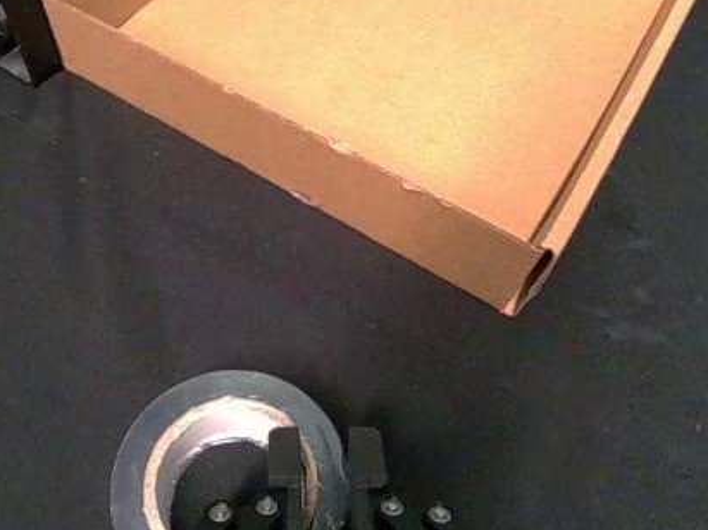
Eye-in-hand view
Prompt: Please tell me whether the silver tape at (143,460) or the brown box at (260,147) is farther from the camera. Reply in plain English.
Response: The brown box sits farther back.

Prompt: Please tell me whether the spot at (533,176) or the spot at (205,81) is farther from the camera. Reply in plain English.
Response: The spot at (533,176) sits farther back.

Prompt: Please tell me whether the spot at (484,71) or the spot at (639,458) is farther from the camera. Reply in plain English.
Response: The spot at (484,71) sits farther back.

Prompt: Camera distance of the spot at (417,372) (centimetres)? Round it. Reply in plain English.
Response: Somewhere near 21 centimetres.

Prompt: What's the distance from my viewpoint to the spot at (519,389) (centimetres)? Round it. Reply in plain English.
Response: About 21 centimetres.

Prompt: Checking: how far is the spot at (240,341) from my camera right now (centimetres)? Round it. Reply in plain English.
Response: 21 centimetres, roughly.

